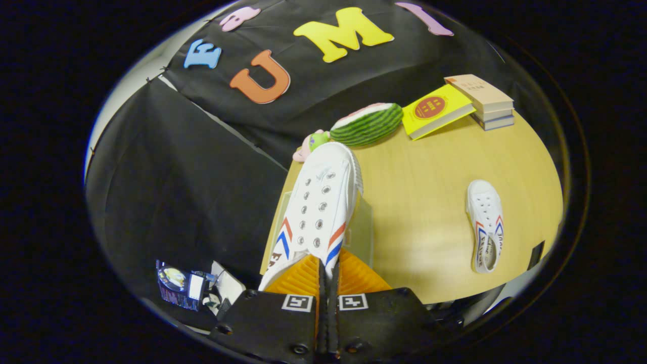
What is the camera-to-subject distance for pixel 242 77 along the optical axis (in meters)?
0.540

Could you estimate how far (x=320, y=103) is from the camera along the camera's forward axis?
2.296 feet

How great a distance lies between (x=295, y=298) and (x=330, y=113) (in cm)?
83.5

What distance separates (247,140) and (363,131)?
79.4 cm

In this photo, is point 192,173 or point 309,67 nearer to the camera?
point 309,67

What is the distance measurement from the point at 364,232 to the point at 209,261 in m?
1.085

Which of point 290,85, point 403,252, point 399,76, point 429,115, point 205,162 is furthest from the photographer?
point 205,162

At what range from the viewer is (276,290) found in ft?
0.248

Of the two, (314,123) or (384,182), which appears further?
(314,123)

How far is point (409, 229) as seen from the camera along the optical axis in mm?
360

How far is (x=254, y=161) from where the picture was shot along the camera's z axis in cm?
101.9

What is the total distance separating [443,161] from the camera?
1.293 ft

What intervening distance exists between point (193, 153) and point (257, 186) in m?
0.510

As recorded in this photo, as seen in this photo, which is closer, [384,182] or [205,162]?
[384,182]

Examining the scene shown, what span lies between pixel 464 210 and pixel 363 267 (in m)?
0.362

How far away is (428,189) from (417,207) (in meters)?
0.069

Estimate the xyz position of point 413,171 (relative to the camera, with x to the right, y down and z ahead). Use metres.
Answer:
(0.259, -0.042, 0.445)

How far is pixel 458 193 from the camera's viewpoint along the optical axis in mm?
322

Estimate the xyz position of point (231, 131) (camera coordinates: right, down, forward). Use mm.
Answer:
(-619, -390, 858)

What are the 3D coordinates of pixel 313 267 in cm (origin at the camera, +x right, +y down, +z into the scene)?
(-1.1, 7.4, 10.8)

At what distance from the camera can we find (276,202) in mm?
1153

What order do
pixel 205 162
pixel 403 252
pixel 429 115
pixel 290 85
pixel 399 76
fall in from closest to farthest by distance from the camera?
pixel 403 252, pixel 429 115, pixel 399 76, pixel 290 85, pixel 205 162

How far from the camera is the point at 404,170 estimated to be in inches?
18.38
